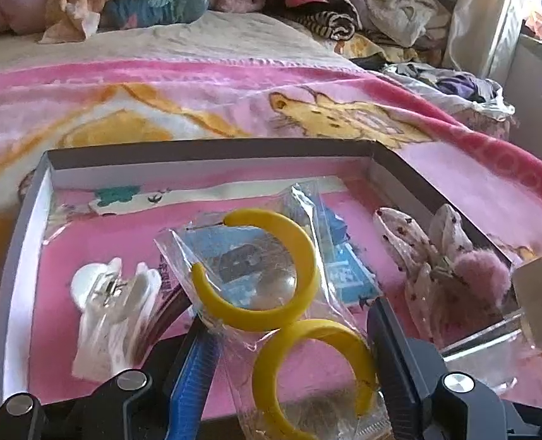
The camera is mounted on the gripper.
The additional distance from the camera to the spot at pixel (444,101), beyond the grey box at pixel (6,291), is 1080 mm.
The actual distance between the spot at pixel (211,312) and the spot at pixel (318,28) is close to 1573 mm.
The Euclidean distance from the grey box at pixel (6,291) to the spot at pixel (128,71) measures 479 mm.
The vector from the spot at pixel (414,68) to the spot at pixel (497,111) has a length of 460 mm.
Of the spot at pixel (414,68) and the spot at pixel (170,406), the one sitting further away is the spot at pixel (414,68).
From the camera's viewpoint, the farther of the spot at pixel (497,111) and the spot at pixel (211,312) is the spot at pixel (497,111).
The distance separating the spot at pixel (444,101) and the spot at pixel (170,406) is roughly 1407 mm.
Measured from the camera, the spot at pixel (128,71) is 549 mm away.
